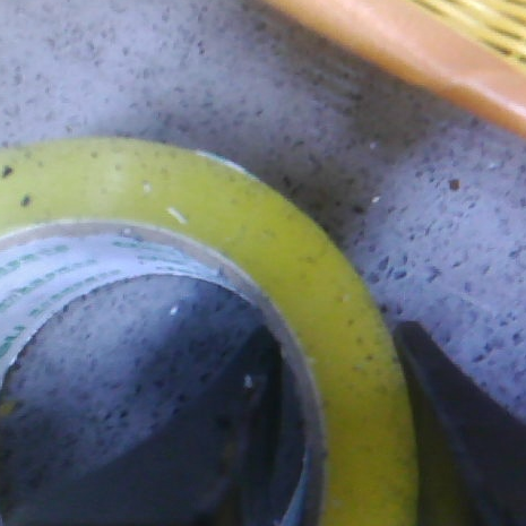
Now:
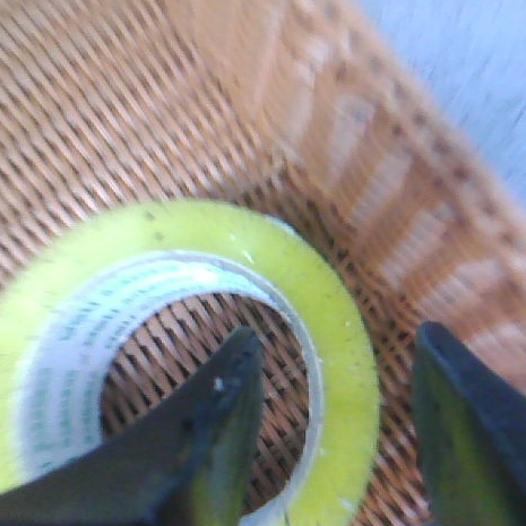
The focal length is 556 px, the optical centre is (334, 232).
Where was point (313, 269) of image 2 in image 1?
moved
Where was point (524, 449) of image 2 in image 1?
on the gripper
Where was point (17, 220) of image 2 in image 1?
out of view
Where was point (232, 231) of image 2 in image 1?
moved
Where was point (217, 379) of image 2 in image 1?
on the gripper
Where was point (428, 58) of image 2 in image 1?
out of view
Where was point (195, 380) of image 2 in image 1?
on the gripper
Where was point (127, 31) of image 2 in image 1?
out of view
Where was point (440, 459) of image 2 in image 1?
on the gripper
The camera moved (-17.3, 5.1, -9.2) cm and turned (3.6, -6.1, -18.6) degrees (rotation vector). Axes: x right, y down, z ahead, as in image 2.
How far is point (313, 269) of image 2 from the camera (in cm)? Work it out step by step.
Match in image 1: it moved, so can't triangulate
Depth by eye ~ 15.8 cm
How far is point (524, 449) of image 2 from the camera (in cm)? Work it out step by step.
Match in image 1: it moves with the camera, so can't triangulate
Depth by eye ~ 6.9 cm
